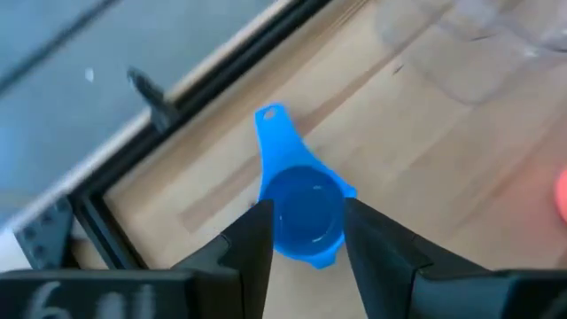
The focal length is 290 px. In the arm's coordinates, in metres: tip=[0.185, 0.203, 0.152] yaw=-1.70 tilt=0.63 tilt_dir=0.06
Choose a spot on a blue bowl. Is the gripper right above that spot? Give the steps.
Blue bowl: pixel (303, 213)
Spot straight below the gripper: (320, 227)
Gap right in the picture ~ -0.014 m
Gap up in the picture ~ 0.012 m
Picture right, in the arm's axes = (cos(yaw), sin(yaw)) = (cos(-1.70), sin(-1.70)) = (-0.129, -0.992)
Picture up, in the arm's axes = (-sin(yaw), cos(yaw)) = (0.992, -0.129)
Move = gap right * picture right + gap up * picture up = -0.014 * (-0.129, -0.992) + 0.012 * (0.992, -0.129) = (0.014, 0.012) m
Goal = tip + move = (0.185, 0.203) + (0.014, 0.012) = (0.199, 0.215) m
Length of the move = sqrt(0.014**2 + 0.012**2) = 0.018 m
Lined up (within 0.02 m)? 0.018 < 0.02, so yes
